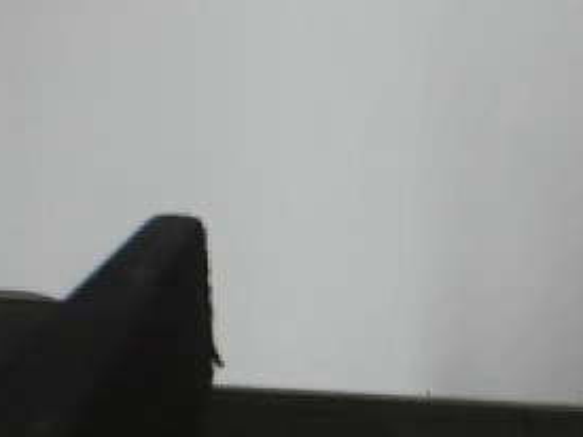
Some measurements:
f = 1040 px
Estimate how far pixel (187,113) lies from pixel (327,319) in the physical scene.
About 8.2 cm.
Checking: how far is pixel (278,228) from my camera right now?
About 33.1 cm.
Where along the depth axis is pixel (283,187), counting from the camera?
About 33.3 cm.
Guess how far pixel (539,202) is from the lens.
About 31.4 cm.
So is pixel (435,204) further from the camera than 20 cm, would you say? Yes or no?
Yes.
For this image, determine the depth of pixel (187,113).
About 34.6 cm.
i need the depth for pixel (327,319)
About 32.1 cm.
In this picture, how far from the camera is pixel (138,181)?
About 34.4 cm.
